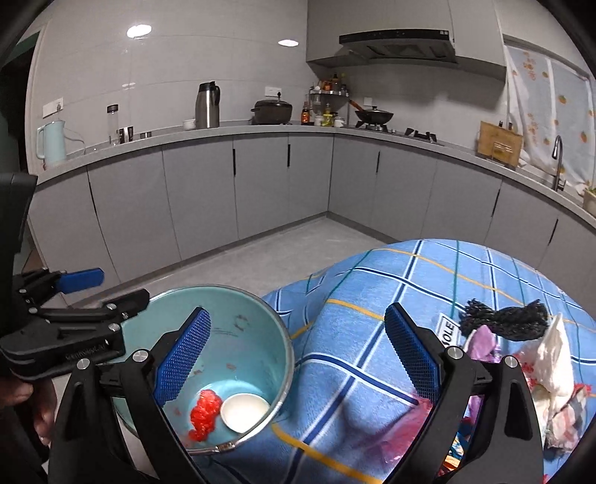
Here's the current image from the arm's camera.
[INFO] pixel (334, 140) observed depth (m): 1.63
[INFO] depth of pixel (341, 276) (m): 0.32
[INFO] depth reading for pixel (325, 92) (m): 1.84
[INFO] pixel (174, 322) camera distance (m): 0.29
[INFO] lens-to-pixel (254, 100) distance (m): 1.63
[INFO] measured depth of pixel (450, 146) (m): 1.36
